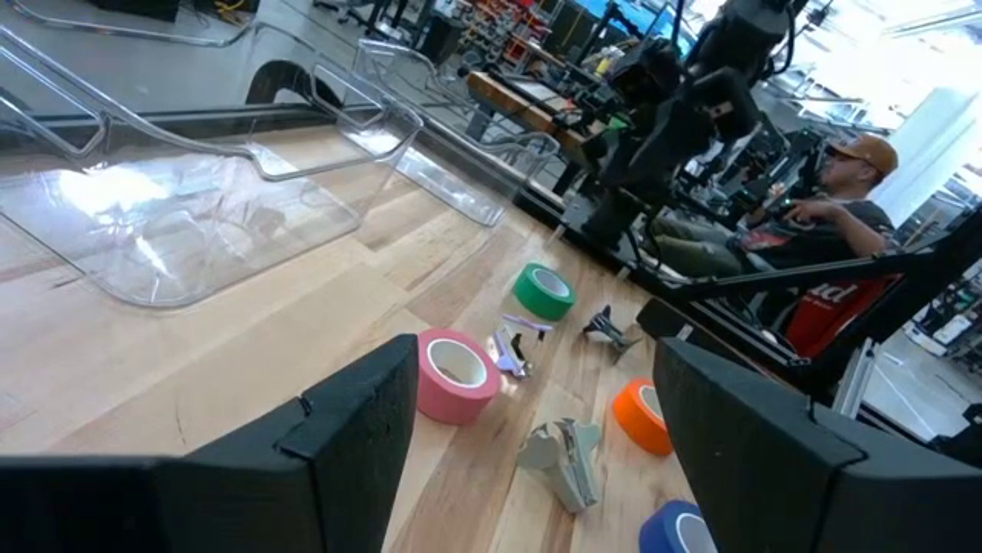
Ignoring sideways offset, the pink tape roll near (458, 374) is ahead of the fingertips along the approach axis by 19.0 cm.
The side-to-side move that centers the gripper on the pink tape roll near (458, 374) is 3.5 cm left.
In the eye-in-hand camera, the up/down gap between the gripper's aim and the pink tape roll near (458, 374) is 11.3 cm down.
